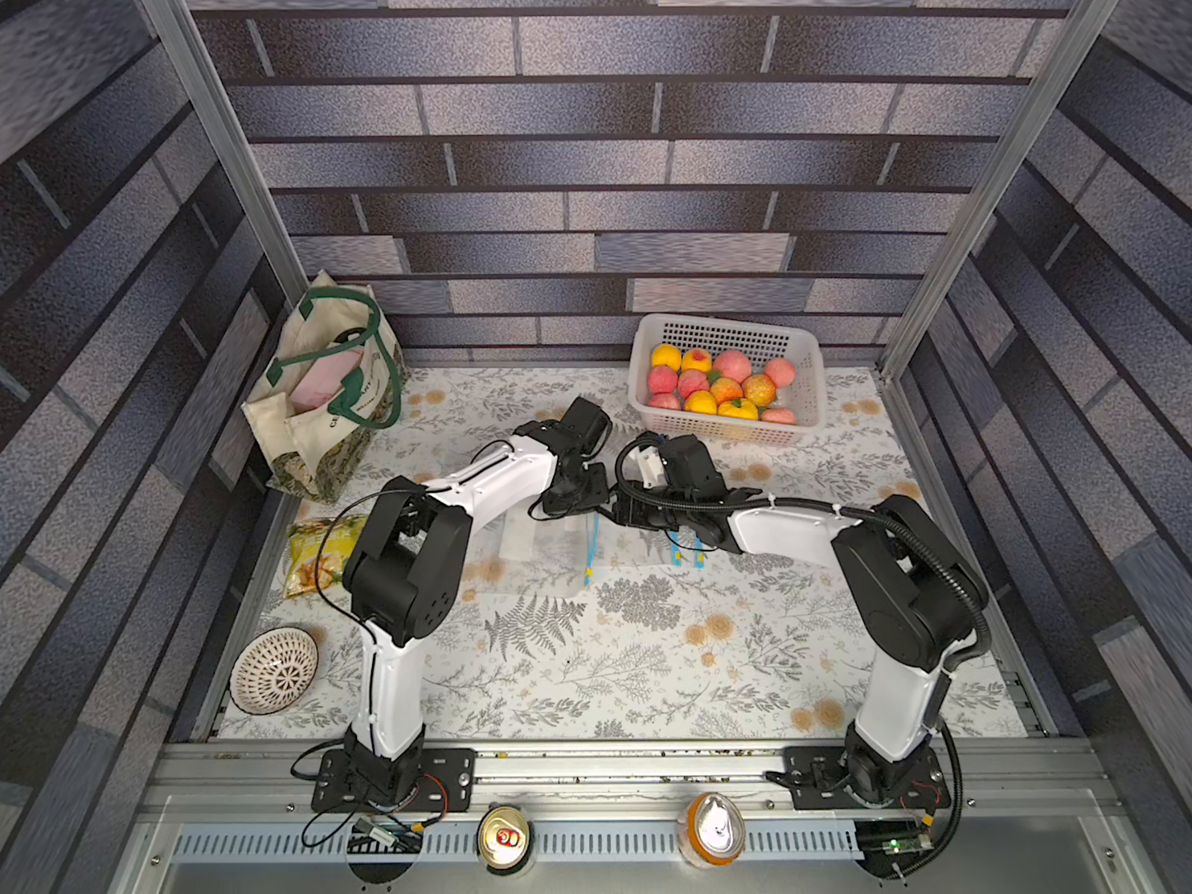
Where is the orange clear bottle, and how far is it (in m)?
(712, 827), 0.625 m
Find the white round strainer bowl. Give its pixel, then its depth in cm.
(274, 668), 83.1 cm
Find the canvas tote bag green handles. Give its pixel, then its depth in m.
(336, 385), 0.922 m
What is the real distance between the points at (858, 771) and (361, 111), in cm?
110.4
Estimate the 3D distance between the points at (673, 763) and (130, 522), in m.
0.757
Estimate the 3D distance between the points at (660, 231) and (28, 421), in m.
0.895
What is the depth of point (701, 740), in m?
0.794
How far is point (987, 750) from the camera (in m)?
0.796
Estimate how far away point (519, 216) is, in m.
1.019
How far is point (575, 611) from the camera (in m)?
0.900
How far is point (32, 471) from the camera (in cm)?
58.3
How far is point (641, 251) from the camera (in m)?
1.075
